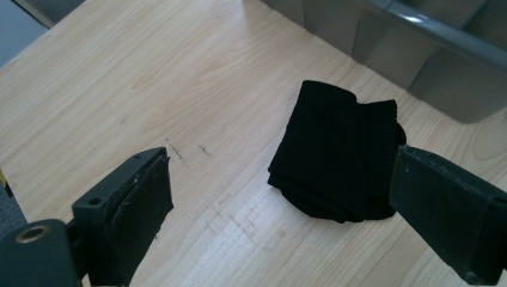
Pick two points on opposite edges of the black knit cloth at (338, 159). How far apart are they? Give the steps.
Actual size ~ 9.4 cm
Edges: (324, 218), (354, 97)
Size in the image = sqrt((354 - 324)**2 + (218 - 97)**2) = 125 px
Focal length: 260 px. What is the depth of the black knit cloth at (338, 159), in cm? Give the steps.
Depth = focal length * actual size / size in the image = 260 * 9.4 / 125 = 19.6 cm
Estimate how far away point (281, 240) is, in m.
0.202
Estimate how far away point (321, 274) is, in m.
0.189
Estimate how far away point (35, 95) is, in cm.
31.3
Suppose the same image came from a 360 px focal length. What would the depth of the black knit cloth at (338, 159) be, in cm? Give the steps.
Depth = focal length * actual size / size in the image = 360 * 9.4 / 125 = 27.1 cm
